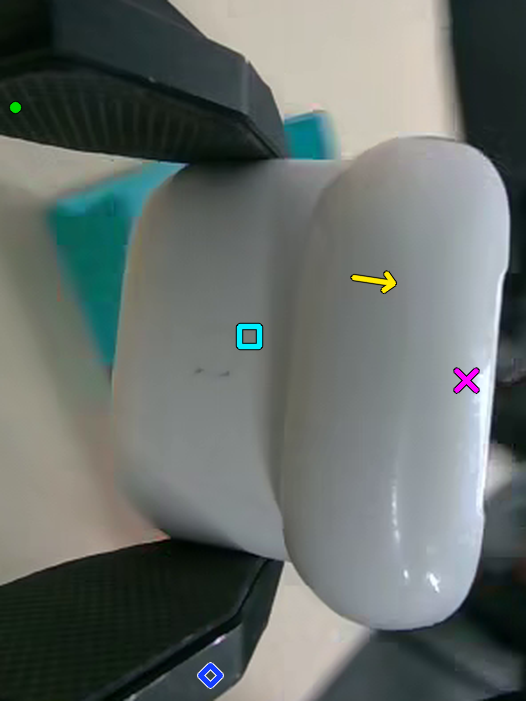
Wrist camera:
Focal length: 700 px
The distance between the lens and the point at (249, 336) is 8cm.
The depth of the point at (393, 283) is 7cm.
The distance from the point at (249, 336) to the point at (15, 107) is 4cm.
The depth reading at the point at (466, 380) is 8cm.
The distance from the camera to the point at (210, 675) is 7cm.
